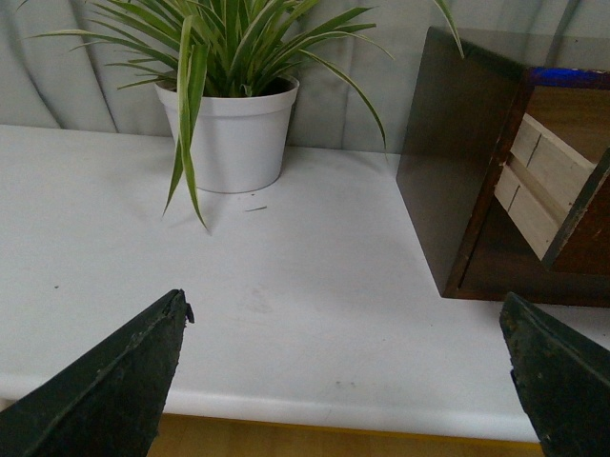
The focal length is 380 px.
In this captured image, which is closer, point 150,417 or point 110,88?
point 150,417

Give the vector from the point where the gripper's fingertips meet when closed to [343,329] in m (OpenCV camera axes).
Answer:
(0.023, 0.063, 0.222)

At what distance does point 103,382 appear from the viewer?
6.6cm

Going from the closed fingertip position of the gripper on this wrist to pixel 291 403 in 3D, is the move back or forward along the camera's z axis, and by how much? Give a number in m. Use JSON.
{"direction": "forward", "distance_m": 0.165}

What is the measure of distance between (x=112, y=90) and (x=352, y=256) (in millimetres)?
498

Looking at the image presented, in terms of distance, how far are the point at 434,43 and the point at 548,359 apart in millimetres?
441

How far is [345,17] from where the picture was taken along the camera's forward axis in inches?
17.66

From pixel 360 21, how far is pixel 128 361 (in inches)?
22.36

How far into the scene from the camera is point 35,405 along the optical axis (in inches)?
2.40

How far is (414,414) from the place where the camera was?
10.38 inches

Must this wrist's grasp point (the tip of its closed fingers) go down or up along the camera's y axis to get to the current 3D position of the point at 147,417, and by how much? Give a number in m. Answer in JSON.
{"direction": "down", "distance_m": 0.021}

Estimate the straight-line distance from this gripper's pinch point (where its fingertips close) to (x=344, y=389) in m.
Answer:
0.199

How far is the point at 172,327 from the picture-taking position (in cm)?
9.0

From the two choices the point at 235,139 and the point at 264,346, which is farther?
the point at 235,139

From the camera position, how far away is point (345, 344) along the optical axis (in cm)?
31.1

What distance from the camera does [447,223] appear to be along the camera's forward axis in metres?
0.358

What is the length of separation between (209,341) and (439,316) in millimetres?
203

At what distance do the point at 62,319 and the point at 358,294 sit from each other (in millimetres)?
260

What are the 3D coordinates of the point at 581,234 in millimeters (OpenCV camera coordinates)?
(151, 0, 205)

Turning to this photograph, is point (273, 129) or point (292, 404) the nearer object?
point (292, 404)

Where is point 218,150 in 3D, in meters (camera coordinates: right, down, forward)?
(-0.105, -0.102, 0.464)

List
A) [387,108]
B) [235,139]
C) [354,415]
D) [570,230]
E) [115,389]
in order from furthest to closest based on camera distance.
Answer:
[387,108] > [235,139] > [354,415] > [570,230] > [115,389]

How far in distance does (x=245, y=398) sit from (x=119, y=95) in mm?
567

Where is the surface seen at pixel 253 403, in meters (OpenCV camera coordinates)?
(-0.036, 0.120, 0.267)

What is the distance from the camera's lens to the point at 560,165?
0.721 ft

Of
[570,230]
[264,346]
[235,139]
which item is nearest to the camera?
[570,230]

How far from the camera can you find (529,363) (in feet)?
0.284
